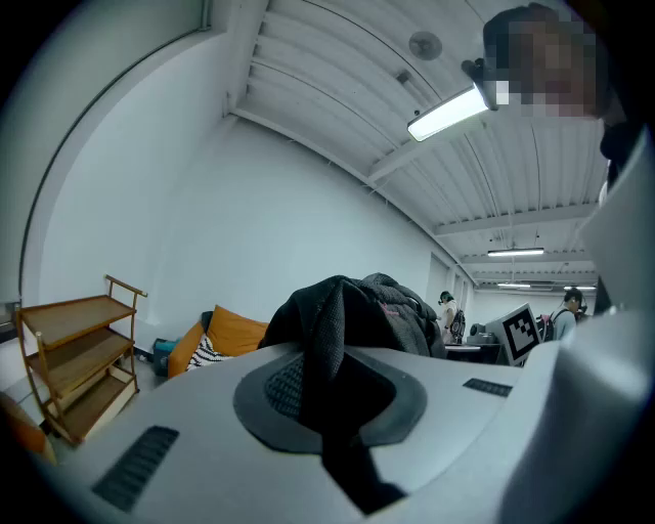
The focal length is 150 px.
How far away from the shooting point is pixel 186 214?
3.391 feet

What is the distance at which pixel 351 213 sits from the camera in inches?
72.30

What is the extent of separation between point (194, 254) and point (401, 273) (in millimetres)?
2563

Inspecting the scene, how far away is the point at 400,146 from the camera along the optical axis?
4.391ft

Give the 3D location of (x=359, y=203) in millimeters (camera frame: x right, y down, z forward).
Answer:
(422, -759, 1904)

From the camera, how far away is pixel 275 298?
1402mm

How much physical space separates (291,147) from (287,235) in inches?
40.77

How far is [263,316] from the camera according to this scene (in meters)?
1.342

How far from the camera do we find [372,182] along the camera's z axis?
1791 mm

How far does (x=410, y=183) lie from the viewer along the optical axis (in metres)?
1.796

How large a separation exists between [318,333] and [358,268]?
1816 mm

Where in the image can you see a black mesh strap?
(330, 349)

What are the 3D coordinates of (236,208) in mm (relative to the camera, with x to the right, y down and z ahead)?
(-822, -489, 1255)

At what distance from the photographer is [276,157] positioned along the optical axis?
4.661ft

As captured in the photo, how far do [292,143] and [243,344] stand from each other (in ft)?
6.858

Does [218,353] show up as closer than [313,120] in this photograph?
Yes

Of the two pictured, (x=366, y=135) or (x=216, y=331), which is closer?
(x=216, y=331)
